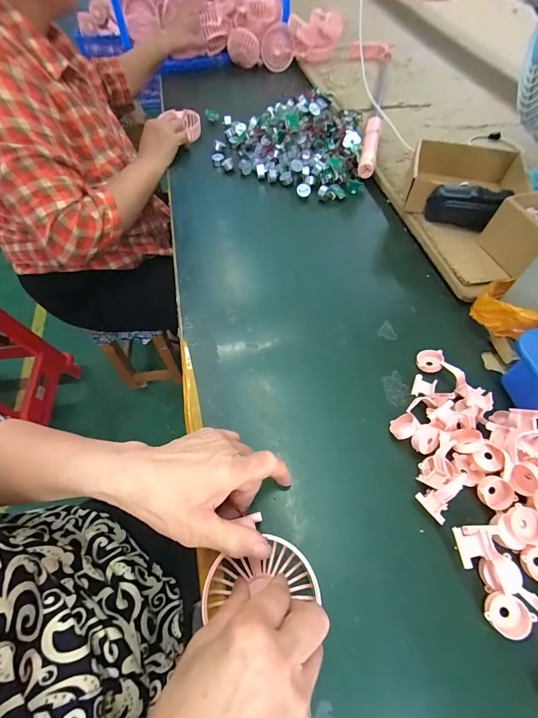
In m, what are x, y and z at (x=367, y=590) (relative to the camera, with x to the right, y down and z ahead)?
(0.084, 0.198, 0.280)

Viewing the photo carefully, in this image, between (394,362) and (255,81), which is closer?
(394,362)

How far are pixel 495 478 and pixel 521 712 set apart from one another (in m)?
0.161

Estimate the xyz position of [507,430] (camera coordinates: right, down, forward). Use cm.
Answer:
(22.7, 6.8, 31.1)

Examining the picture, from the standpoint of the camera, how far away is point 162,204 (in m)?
0.888

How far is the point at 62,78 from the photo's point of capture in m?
0.549

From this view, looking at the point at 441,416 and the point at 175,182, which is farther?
the point at 175,182

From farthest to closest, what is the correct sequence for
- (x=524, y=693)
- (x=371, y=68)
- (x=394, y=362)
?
1. (x=371, y=68)
2. (x=394, y=362)
3. (x=524, y=693)

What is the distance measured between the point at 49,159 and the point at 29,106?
6.9 cm

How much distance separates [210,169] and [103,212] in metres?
0.227

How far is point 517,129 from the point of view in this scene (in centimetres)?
65.9

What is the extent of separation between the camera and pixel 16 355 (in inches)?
43.31

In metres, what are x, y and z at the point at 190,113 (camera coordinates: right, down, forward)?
(-0.165, -0.517, 0.690)

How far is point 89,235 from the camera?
0.533 meters

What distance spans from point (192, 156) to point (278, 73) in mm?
471

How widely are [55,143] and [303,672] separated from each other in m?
0.695

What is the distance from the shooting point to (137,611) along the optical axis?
0.316 m

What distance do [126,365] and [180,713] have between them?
1014 mm

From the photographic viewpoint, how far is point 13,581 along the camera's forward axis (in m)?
0.225

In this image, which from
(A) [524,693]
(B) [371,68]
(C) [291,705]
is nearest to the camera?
(C) [291,705]

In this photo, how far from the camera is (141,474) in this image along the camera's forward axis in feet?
0.822

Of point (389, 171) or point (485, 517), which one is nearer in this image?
point (485, 517)

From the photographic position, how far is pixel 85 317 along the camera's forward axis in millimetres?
804
